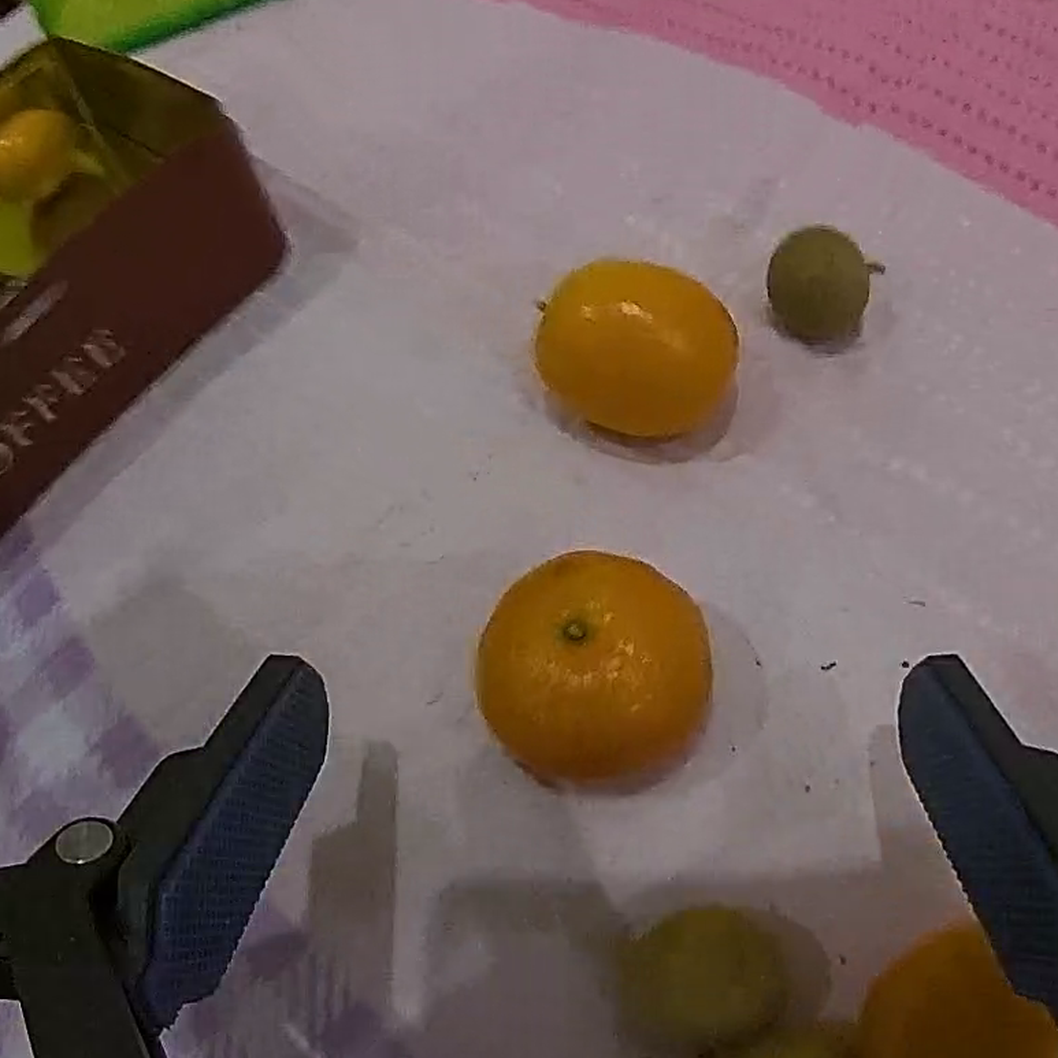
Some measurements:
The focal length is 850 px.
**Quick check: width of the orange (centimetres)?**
3.7 cm

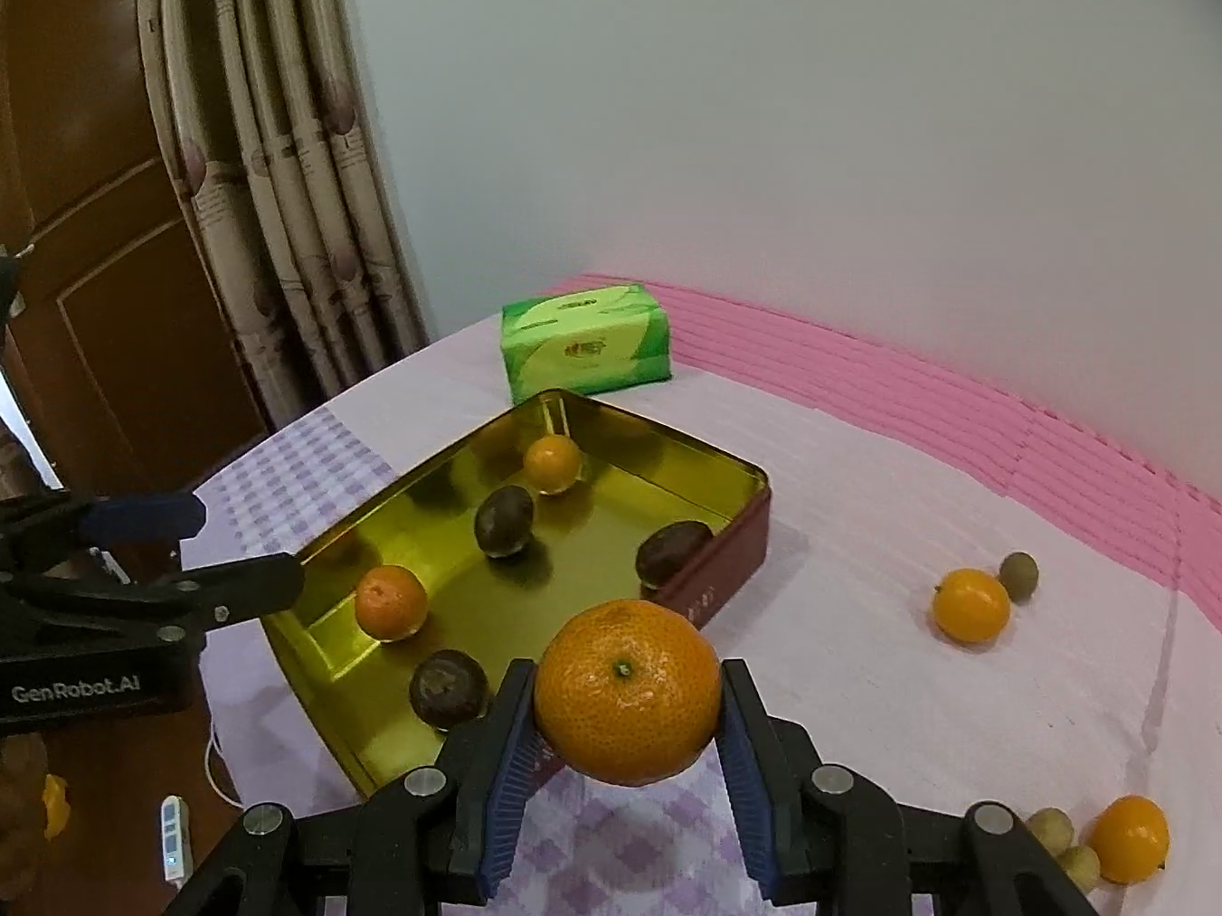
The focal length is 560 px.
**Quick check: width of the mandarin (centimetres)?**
3.7 cm

